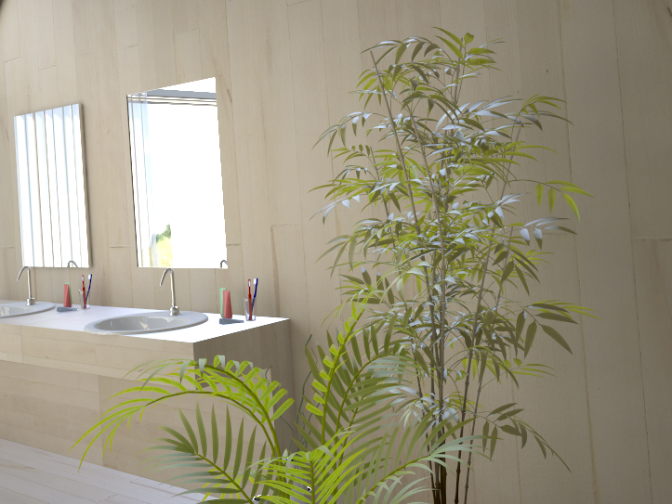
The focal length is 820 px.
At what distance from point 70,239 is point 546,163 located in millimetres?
2760

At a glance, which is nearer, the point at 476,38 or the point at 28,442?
the point at 476,38

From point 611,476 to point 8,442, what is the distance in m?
3.44

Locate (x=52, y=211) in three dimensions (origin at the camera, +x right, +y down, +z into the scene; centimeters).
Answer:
(-156, -23, 453)

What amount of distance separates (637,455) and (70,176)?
3122mm

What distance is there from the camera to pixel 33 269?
15.6ft

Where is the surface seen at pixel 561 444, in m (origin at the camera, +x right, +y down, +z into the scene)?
(0.74, 0.63, 2.78)

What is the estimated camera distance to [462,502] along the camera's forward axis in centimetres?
306

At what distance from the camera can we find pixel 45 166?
14.9ft

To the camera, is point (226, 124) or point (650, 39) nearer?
point (650, 39)

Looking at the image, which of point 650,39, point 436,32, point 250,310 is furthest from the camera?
point 250,310

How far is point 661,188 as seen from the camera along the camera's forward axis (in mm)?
2476

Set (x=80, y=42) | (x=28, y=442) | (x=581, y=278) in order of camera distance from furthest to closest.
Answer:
(x=28, y=442) > (x=80, y=42) > (x=581, y=278)

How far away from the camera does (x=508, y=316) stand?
2.85m

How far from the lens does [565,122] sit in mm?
2638

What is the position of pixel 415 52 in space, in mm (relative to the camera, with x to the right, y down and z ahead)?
(226, -570, 2309)

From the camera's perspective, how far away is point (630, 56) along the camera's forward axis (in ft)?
8.14

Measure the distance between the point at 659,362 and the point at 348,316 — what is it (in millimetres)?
1204

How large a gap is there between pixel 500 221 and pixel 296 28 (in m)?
1.49

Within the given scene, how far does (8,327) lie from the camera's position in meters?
3.93

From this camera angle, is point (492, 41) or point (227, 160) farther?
point (227, 160)

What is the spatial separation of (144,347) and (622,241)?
1835 mm

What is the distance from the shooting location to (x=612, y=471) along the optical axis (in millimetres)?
2684
